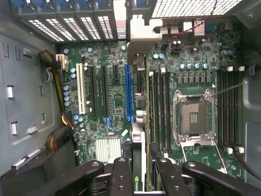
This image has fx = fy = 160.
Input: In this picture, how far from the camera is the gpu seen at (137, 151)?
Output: about 5.3 inches
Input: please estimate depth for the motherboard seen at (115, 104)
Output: about 11.3 inches
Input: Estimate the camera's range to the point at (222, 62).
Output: about 11.0 inches
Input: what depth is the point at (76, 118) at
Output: about 11.0 inches
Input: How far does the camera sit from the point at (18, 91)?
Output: about 7.0 inches
